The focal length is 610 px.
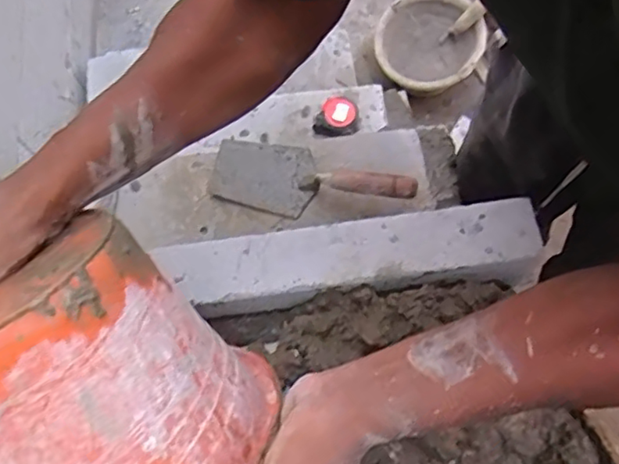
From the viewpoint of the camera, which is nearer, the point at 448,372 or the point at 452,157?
the point at 448,372

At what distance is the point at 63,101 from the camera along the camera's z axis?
134.6cm

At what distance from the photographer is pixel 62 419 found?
0.347 m

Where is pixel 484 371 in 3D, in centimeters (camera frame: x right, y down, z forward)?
(11.3, 9.0, 38.9)

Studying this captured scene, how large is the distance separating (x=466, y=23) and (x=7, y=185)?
1.332m

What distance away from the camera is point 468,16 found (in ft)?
4.926

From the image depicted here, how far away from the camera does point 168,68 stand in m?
0.439

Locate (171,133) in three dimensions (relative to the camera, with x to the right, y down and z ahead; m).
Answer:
(-0.104, -0.074, 0.458)

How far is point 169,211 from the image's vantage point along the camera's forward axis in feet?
2.963

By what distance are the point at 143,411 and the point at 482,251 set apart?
455 millimetres

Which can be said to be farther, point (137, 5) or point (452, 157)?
point (137, 5)

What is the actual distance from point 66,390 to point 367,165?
2.141ft

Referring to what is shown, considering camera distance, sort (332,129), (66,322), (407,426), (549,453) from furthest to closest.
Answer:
(332,129) → (549,453) → (407,426) → (66,322)

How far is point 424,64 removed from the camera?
5.261 ft

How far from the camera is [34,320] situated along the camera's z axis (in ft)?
1.120

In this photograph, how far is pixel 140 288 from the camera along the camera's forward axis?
40.3 centimetres

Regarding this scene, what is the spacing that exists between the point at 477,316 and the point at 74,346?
26.3cm

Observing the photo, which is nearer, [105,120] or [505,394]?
[505,394]

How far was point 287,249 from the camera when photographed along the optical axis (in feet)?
2.329

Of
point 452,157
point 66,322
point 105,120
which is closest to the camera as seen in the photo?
point 66,322

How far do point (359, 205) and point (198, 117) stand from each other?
0.462 meters

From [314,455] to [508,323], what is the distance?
15.4cm

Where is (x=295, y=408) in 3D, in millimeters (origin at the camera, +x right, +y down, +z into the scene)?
(-10, 119, 409)
